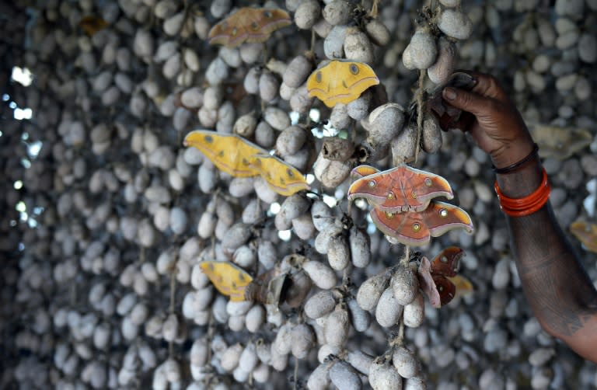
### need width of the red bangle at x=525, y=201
7 cm

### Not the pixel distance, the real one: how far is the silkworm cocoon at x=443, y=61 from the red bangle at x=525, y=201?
28 cm

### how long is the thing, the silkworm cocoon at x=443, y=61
5 cm

